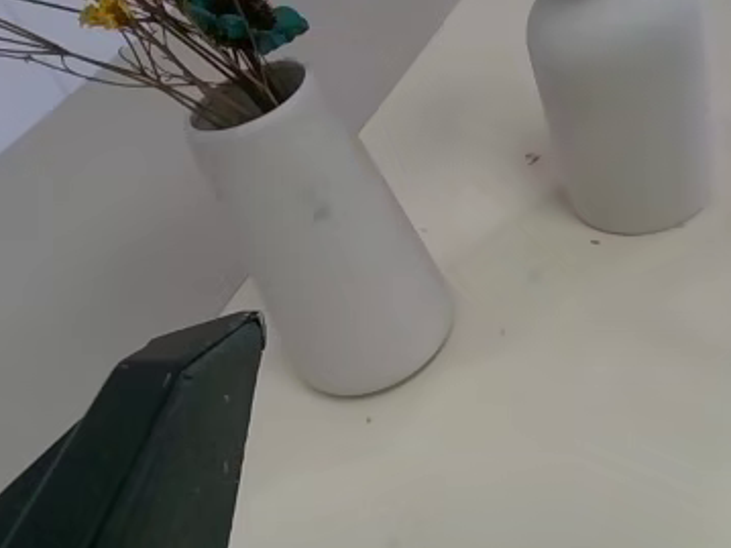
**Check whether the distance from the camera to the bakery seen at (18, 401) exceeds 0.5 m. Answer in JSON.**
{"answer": null}

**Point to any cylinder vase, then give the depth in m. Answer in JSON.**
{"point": [326, 263], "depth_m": 0.318}

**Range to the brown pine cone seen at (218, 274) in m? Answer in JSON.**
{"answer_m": null}

